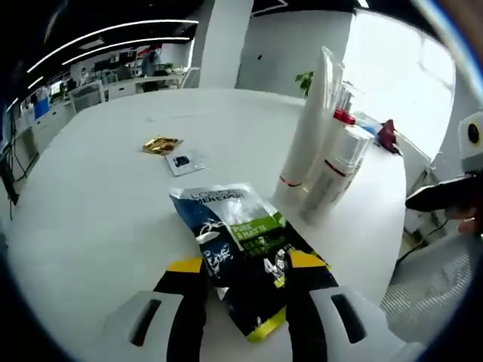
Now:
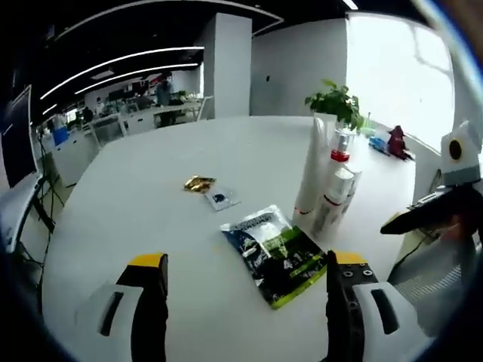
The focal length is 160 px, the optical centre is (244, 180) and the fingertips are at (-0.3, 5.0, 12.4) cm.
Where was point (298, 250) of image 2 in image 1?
[284, 244]
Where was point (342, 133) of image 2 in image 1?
[349, 90]
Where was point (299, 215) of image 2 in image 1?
[287, 188]
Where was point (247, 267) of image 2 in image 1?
[204, 261]
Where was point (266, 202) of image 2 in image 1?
[240, 178]
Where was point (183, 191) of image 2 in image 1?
[142, 152]
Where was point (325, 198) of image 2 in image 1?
[327, 165]
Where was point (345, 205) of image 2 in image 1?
[349, 179]
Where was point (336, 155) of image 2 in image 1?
[340, 114]
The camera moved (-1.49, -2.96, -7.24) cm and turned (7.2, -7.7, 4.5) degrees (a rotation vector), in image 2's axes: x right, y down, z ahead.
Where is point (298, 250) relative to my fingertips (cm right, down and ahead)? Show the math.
Match in image 1: (284, 244)
Lens distortion: too large to triangulate
Estimated depth ≈ 21.6 cm
Right of the camera ≈ 8.1 cm
Down from the camera ≈ 10.6 cm
From the fingertips = (right, down, depth) − fingertips = (8.1, 10.6, 21.6) − (-0.3, 5.0, 12.4) = (8.4, 5.6, 9.2) cm
Is that point where the fingertips would close? no
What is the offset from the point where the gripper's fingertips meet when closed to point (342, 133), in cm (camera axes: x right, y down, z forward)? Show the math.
Match in image 1: (349, 90)
Lens distortion: too large to triangulate
Estimated depth ≈ 20.9 cm
Right of the camera ≈ 15.3 cm
Down from the camera ≈ -7.3 cm
From the fingertips = (right, down, depth) − fingertips = (15.3, -7.3, 20.9) − (-0.3, 5.0, 12.4) = (15.6, -12.3, 8.5) cm
Is that point where the fingertips would close? no
